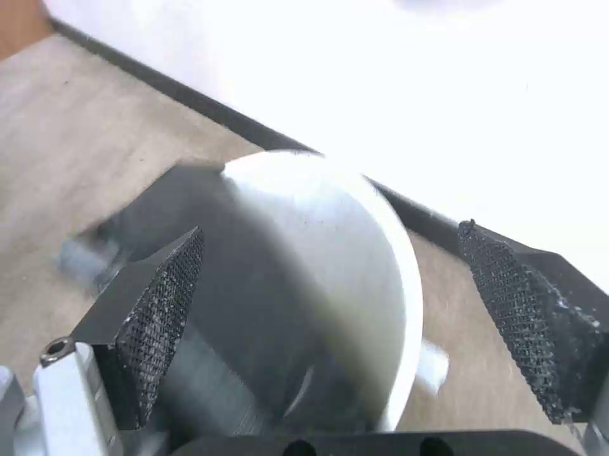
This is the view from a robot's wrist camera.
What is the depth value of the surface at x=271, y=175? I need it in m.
0.363m
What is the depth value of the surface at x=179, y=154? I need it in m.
0.750m
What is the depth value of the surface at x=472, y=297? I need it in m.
0.507m
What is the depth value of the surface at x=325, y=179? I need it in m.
0.362m
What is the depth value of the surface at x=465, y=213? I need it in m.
0.522m
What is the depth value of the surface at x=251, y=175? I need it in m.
0.357m
